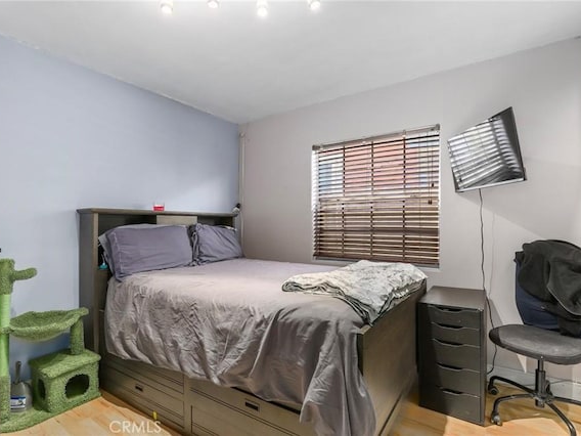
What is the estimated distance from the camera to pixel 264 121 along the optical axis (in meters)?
3.79

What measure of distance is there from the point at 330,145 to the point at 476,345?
2173 millimetres

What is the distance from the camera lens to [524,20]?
2.06 meters

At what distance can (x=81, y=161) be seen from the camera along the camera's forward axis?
8.04ft

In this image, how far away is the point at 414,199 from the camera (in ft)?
9.39

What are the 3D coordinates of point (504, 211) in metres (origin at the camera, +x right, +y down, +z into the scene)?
(1.62, -0.05, 2.45)

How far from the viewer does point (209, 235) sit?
10.0 ft

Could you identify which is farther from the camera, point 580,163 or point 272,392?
point 580,163

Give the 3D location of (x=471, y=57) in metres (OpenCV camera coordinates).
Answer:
(1.40, -1.24, 2.49)

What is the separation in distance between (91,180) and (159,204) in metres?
0.65

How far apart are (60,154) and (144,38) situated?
1.07 m

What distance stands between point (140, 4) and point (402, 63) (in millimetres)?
1929

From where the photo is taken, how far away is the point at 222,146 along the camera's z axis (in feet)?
12.4

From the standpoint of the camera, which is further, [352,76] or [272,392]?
[352,76]

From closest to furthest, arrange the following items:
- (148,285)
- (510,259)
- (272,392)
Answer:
(272,392) < (148,285) < (510,259)

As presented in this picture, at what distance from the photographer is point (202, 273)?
7.63 ft

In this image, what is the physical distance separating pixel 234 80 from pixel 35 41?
145 centimetres

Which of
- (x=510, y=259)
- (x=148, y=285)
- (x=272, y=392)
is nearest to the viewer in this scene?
(x=272, y=392)

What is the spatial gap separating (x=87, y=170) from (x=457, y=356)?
9.82ft

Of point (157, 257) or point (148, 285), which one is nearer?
point (148, 285)

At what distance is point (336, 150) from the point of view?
3318mm

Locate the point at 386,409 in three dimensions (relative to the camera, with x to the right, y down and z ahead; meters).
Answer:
(0.49, 0.98, 1.63)

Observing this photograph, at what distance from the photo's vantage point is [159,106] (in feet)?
9.97
